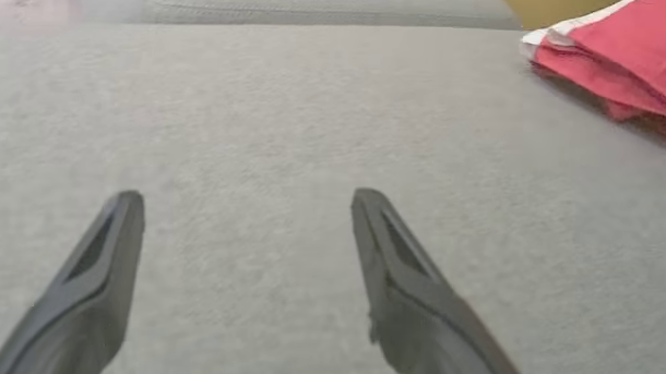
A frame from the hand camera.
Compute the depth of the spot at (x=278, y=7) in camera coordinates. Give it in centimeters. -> Somewhere near 59.5 cm.
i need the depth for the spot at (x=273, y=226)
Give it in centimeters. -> Depth: 21.1 cm.
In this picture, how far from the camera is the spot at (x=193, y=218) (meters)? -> The camera is 0.204 m from the spot at (x=193, y=218).
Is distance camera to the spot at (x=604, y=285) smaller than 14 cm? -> no
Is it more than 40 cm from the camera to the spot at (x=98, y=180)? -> no
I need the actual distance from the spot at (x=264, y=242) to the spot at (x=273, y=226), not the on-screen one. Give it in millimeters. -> 10 mm or so.
